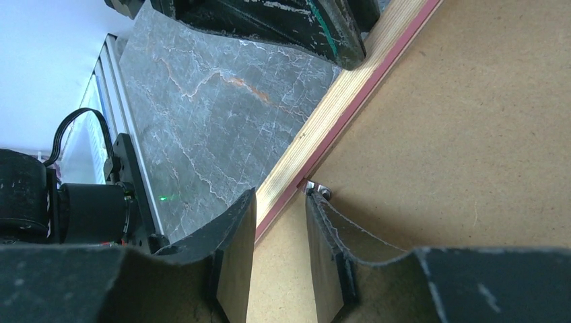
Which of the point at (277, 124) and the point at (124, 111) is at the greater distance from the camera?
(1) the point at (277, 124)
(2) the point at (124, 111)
2
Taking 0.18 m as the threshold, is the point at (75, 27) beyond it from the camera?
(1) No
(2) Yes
2
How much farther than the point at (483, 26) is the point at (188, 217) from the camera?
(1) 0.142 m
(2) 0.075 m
1
